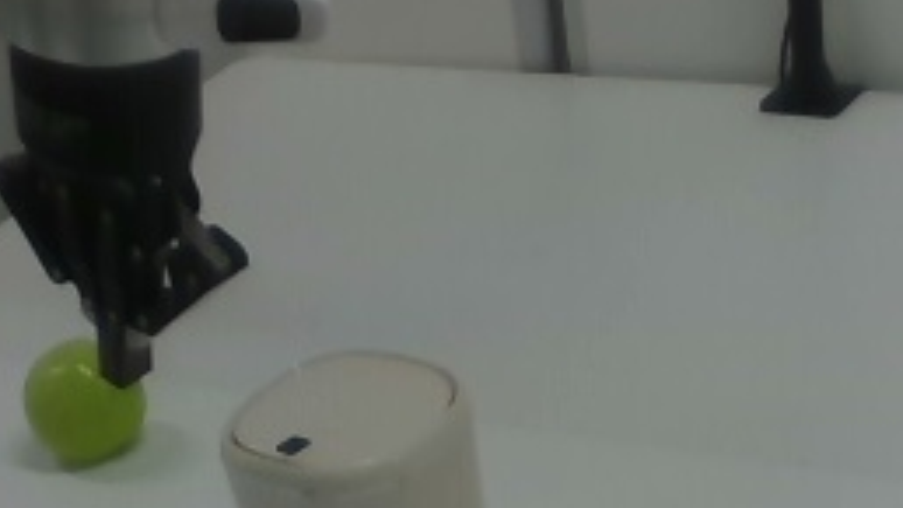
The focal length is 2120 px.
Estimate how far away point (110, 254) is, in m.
0.890
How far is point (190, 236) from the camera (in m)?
0.872
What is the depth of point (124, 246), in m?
0.887
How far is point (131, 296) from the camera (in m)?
0.911
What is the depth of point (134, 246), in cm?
88.7
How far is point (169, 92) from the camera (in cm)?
83.5
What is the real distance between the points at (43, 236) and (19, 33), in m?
0.133
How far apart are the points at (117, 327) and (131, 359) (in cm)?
2.1
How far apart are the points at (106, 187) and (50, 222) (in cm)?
5.8
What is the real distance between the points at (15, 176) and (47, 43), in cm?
12.4
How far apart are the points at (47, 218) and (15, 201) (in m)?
0.015
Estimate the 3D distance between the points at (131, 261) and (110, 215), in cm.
2.9
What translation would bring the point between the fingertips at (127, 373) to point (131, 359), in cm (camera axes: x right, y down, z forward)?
0.5, -0.5, -2.0
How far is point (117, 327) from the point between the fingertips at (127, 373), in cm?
4.0
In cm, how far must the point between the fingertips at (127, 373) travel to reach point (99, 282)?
5.6
